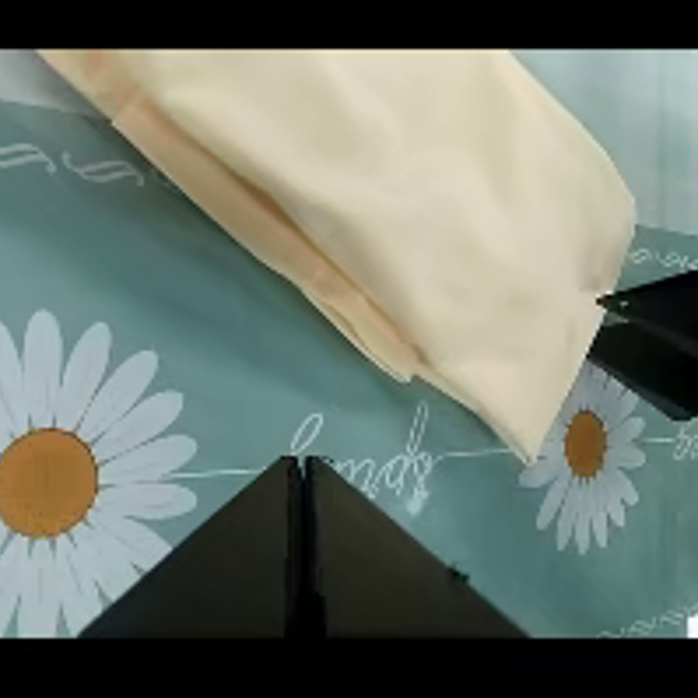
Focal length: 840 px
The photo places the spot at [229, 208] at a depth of 32.4 centimetres.
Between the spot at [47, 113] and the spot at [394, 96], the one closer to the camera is the spot at [47, 113].
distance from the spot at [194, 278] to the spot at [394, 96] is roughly 11.6 centimetres
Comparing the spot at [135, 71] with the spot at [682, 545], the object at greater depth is the spot at [682, 545].
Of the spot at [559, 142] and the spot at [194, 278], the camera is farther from the spot at [559, 142].
